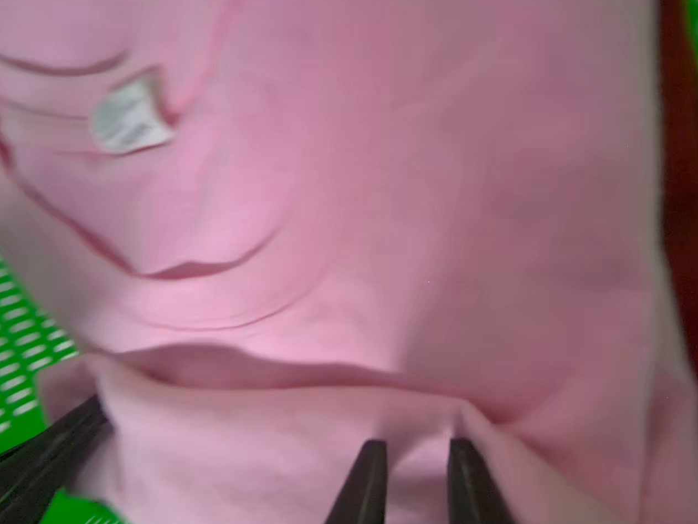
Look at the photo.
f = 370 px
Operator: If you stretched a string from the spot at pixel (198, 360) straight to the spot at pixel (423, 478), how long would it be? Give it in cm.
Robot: 9.3 cm
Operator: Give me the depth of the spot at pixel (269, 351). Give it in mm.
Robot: 131 mm
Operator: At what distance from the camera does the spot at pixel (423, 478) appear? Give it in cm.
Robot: 10.1 cm
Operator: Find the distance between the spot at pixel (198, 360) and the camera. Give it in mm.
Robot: 152 mm
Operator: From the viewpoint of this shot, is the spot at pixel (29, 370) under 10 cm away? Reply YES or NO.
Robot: NO
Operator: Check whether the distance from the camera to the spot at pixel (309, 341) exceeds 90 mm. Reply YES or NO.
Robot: YES
